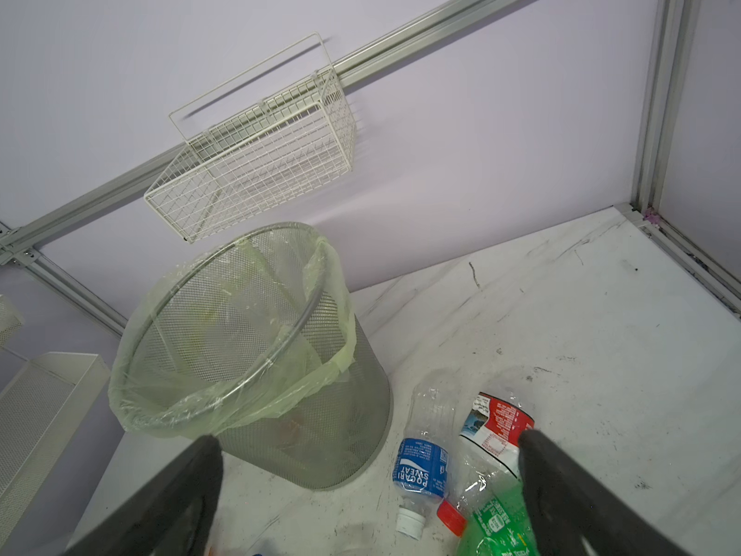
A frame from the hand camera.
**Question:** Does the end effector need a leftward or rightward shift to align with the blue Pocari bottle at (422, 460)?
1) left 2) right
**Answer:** 2)

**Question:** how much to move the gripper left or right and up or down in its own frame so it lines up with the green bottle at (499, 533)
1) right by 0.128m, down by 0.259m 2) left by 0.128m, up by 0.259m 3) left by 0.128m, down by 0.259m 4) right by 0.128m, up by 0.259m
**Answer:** 1)

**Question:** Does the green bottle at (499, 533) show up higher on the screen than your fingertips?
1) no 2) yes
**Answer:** 1)

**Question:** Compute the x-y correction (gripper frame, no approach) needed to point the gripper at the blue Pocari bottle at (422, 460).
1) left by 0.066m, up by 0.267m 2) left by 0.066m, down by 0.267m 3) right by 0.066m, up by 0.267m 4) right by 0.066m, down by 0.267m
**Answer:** 4)

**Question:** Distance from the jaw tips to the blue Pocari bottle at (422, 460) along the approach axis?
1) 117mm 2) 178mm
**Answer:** 2)

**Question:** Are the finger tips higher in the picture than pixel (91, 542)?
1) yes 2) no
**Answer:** 1)

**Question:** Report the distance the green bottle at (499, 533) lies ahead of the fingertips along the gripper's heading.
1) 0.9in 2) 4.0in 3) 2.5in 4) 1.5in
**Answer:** 2)

